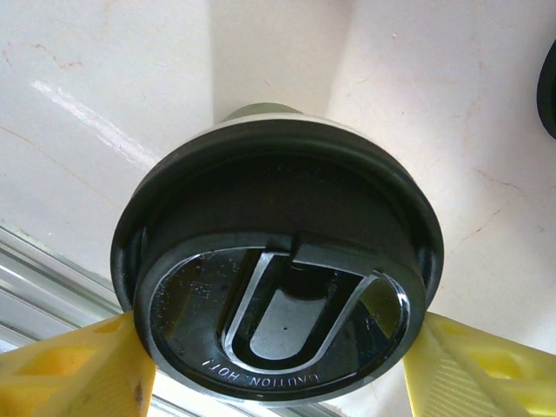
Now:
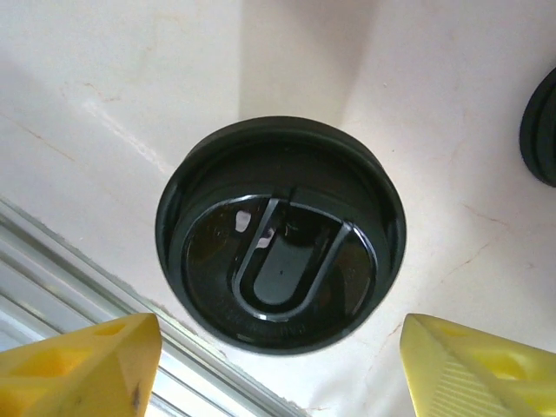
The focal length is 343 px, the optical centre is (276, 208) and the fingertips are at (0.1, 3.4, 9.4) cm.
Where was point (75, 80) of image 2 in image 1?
[20, 41]
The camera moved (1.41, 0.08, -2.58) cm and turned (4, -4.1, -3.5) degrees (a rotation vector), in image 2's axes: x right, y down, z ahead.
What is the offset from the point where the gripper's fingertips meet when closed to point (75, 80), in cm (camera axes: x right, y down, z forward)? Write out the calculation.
In image 1: (20, 41)
Lens distortion: small
With the camera's turn undone = (20, 41) rotated by (-4, 4.1, 3.5) degrees = (72, 63)
Disparity in y = 63 − 80 = -17 px
Pixels from centre = 63 − 208 = -145 px
Depth = (focal length × move down − pixels from centre × move ahead) / disparity = (343 × 0.08 − (-145) × (-2.58)) / (-17) = (27.44 − 374.1) / (-17) = -346.66 / (-17) = 20.4 cm
Right of the camera ≈ -12.1 cm
Down from the camera ≈ -7.7 cm
Offset = (right, down, depth) − fingertips = (-12.1, -7.7, 20.4) − (0.1, 3.4, 9.4) = (-12.2, -11.1, 11.0) cm
If I closed now, would that point be between the fingertips? no
